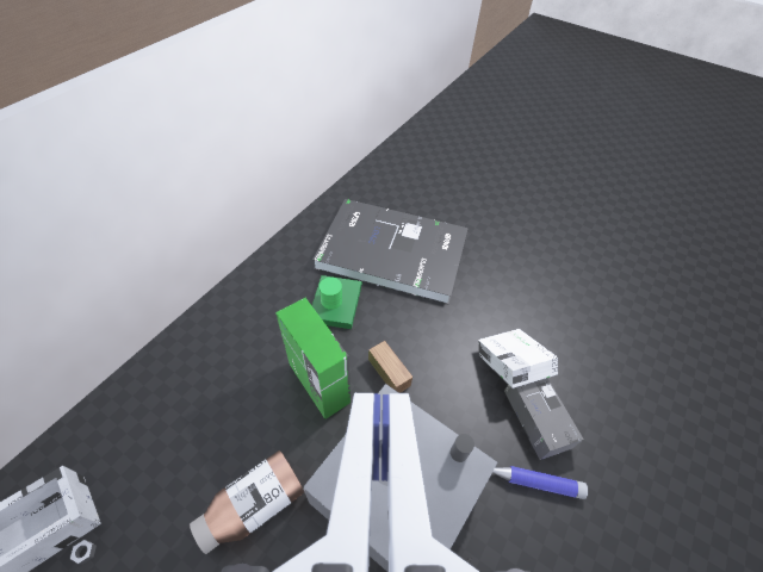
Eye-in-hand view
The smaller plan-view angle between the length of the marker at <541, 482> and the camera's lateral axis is 12°.
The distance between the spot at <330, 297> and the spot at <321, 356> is 14.3 centimetres.
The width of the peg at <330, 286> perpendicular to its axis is 2.8 centimetres.
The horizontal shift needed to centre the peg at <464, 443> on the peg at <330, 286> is 24.8 centimetres.
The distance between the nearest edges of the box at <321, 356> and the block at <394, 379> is 4.7 centimetres.
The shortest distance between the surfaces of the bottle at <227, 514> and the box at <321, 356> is 5.9 centimetres.
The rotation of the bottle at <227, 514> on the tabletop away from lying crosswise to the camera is 37°.
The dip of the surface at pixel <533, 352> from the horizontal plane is 32°.
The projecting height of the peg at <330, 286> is 3.1 centimetres.
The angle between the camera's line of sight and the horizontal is 52°.
